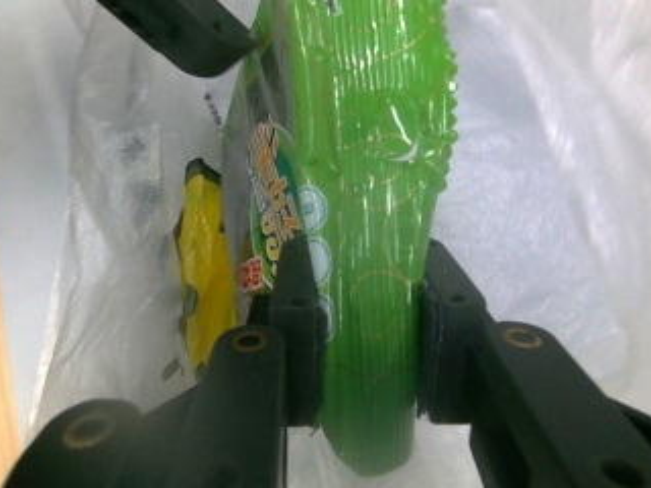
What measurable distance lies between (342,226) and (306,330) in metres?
0.020

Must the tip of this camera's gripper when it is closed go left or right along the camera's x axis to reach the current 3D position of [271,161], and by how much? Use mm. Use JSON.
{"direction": "left", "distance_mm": 19}

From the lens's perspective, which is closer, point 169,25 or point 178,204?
point 169,25

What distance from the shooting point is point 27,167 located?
23.6cm

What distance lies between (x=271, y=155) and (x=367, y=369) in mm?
49

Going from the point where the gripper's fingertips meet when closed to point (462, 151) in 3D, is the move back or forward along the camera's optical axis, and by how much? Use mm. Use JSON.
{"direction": "forward", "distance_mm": 97}

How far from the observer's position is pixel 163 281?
212 mm

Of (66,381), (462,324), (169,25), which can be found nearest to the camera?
(462,324)

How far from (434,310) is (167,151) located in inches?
7.52

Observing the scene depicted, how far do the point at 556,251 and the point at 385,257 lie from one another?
0.472 ft

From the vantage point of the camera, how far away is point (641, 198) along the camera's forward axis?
0.640 ft

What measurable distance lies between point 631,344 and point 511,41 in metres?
0.151

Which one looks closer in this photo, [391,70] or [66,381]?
[391,70]

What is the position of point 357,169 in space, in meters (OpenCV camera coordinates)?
(0.006, -0.013, 0.080)

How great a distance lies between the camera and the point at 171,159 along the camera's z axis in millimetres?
227

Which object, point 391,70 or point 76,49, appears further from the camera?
point 76,49

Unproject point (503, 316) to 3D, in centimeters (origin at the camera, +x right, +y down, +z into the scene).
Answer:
(7.6, 3.1, 19.0)

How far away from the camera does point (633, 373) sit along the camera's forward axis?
17.9 cm

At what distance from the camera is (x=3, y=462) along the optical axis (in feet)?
0.688

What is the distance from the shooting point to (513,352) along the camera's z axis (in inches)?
2.57

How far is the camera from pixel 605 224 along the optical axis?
0.194 metres

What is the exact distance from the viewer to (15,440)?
0.210 m

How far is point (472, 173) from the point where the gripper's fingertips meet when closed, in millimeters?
118

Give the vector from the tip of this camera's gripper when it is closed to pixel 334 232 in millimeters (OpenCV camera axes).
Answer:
(-5, -8, -31)

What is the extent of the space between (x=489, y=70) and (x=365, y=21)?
0.164 meters

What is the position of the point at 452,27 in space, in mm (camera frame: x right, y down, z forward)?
(65, -111, 226)

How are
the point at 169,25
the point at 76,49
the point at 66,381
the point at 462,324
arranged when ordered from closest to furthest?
the point at 462,324 < the point at 169,25 < the point at 66,381 < the point at 76,49
